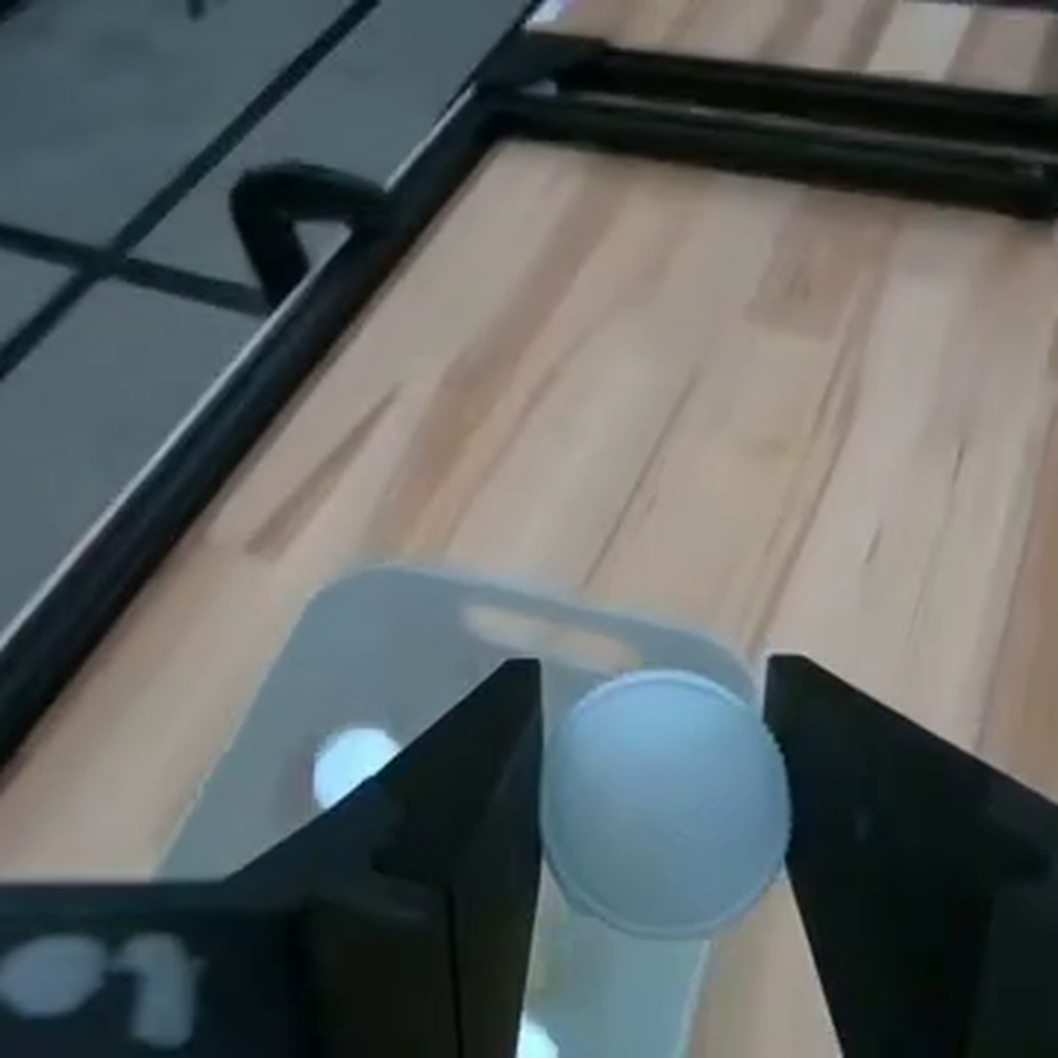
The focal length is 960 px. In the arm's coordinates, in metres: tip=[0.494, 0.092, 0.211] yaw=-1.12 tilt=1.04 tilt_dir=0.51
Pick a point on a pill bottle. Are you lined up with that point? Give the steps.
Pill bottle: pixel (659, 800)
Where the gripper would land, going straight down: (668, 706)
Error right in the image: about -0.002 m
Error up in the image: about -0.016 m
Image right, in the arm's axes = (cos(yaw), sin(yaw)) = (cos(-1.12), sin(-1.12)) = (0.436, -0.900)
Image up, in the arm's axes = (-sin(yaw), cos(yaw)) = (0.900, 0.436)
Move = error right * image right + error up * image up = -0.002 * (0.436, -0.900) + (-0.016) * (0.900, 0.436) = (-0.015, -0.005) m
Goal = tip + move = (0.494, 0.092) + (-0.015, -0.005) = (0.479, 0.087) m
Distance to move = sqrt((-0.015)^2 + (-0.005)^2) = 0.016 m
Lined up (within 0.02 m)? 0.016 < 0.02, so yes
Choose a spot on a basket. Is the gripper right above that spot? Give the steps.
Basket: pixel (404, 653)
Where the gripper would land, going straight down: (668, 706)
Error right in the image: about -0.090 m
Error up in the image: about 0.125 m
Image right, in the arm's axes = (cos(yaw), sin(yaw)) = (cos(-1.12), sin(-1.12)) = (0.436, -0.900)
Image up, in the arm's axes = (-sin(yaw), cos(yaw)) = (0.900, 0.436)
Move = error right * image right + error up * image up = -0.090 * (0.436, -0.900) + 0.125 * (0.900, 0.436) = (0.073, 0.136) m
Goal = tip + move = (0.494, 0.092) + (0.073, 0.136) = (0.567, 0.228) m
Distance to move = sqrt(0.073^2 + 0.136^2) = 0.154 m
Lined up (within 0.02 m)? 0.154 >= 0.02, so no
